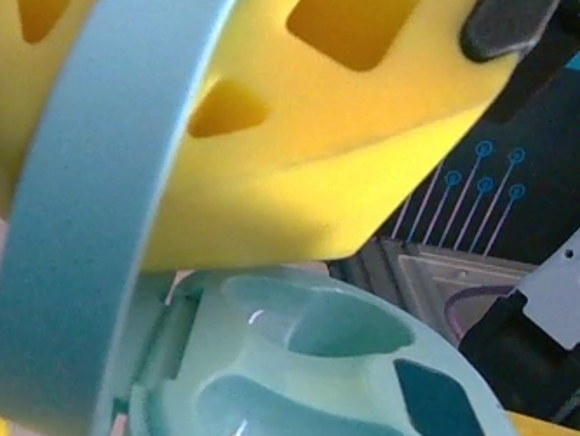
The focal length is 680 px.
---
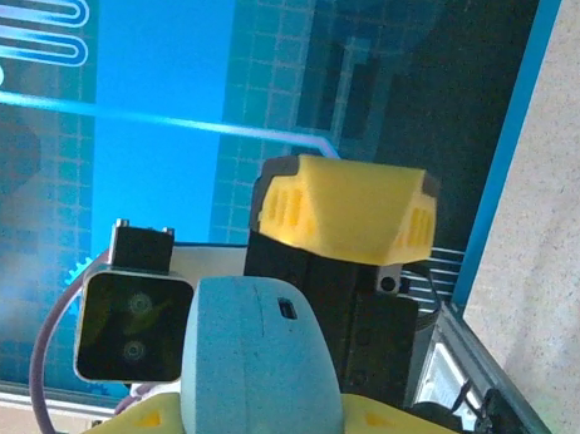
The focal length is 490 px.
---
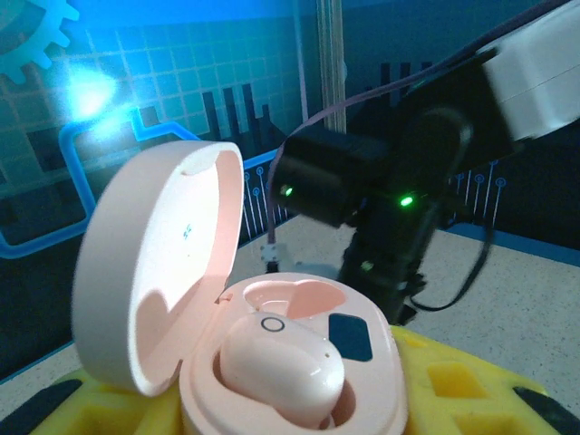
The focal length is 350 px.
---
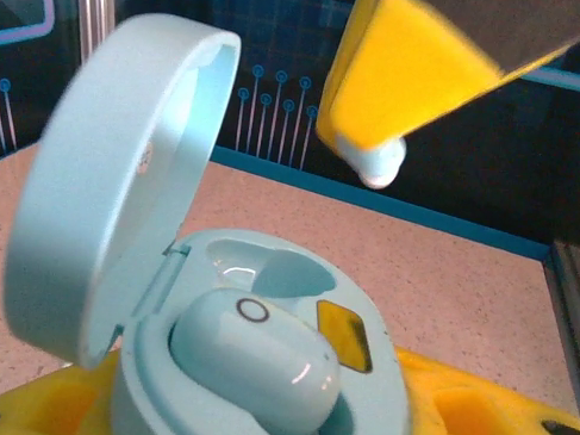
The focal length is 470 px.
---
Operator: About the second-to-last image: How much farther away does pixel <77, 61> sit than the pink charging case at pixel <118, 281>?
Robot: Approx. 41.4 centimeters
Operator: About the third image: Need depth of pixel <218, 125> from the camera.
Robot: Approx. 63.4 centimeters
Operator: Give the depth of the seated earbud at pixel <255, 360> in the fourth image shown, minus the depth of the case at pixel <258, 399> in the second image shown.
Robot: -2.3 centimeters
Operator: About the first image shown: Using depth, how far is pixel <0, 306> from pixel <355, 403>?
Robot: Approx. 3.8 centimeters
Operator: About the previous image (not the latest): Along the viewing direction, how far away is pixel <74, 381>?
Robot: Approx. 6.1 centimeters
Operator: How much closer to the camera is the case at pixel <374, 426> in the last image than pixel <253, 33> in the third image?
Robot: 58.0 centimeters
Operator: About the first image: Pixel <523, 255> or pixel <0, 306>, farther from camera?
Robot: Pixel <523, 255>
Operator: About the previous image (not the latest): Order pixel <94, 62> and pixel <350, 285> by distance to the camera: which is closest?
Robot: Pixel <350, 285>
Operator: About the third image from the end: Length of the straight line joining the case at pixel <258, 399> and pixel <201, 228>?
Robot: Approx. 72.4 centimeters
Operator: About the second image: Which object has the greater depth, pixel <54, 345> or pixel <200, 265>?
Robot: Pixel <54, 345>
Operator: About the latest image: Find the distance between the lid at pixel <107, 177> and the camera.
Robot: Approx. 4.5 centimeters
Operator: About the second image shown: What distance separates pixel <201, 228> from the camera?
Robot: Approx. 78.6 centimeters
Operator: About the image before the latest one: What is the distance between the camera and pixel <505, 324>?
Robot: Approx. 45.0 centimeters
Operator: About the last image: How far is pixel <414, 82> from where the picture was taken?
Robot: Approx. 11.1 centimeters
